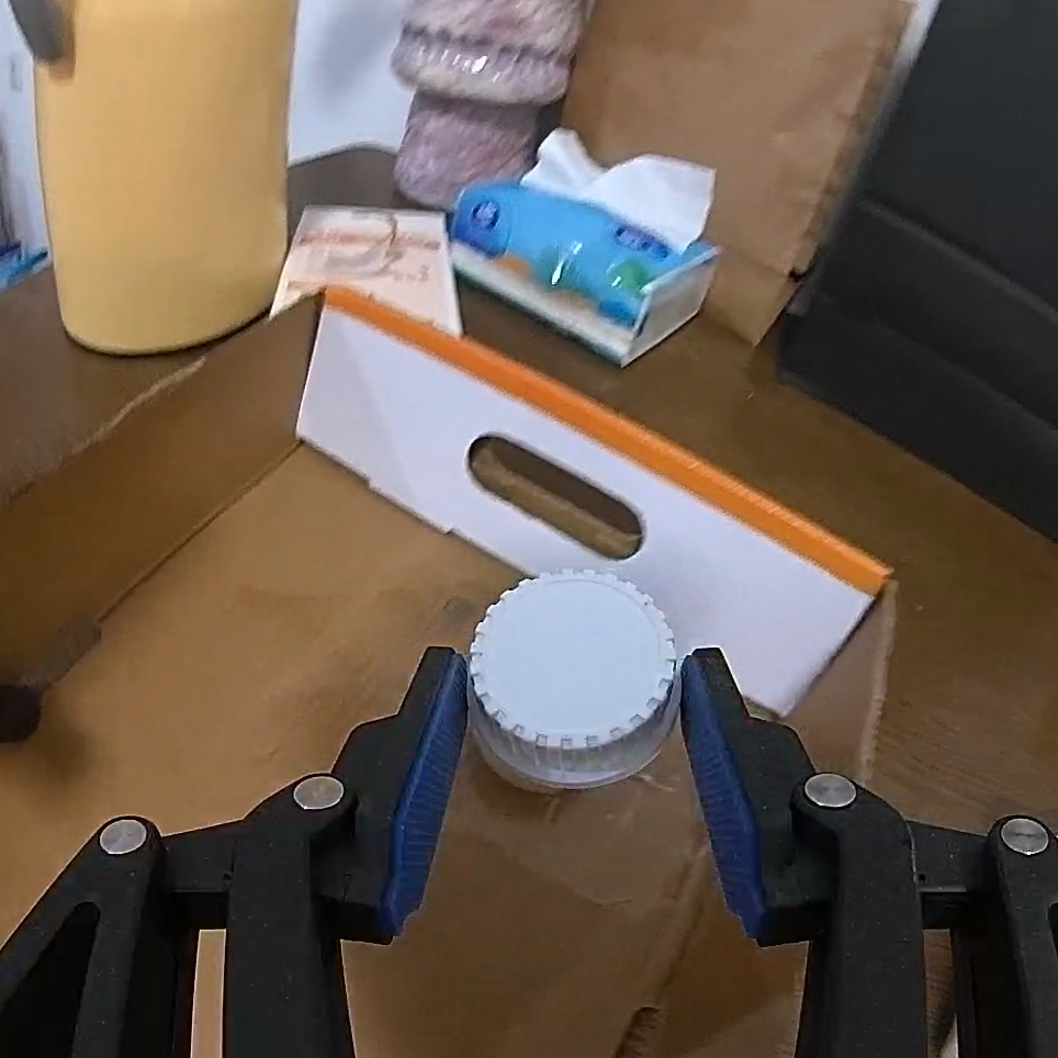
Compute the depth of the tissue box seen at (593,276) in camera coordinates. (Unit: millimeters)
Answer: 339
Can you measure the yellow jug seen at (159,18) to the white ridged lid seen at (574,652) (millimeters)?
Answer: 279
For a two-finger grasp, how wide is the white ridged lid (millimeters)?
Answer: 35
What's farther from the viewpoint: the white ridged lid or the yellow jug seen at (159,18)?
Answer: yellow jug
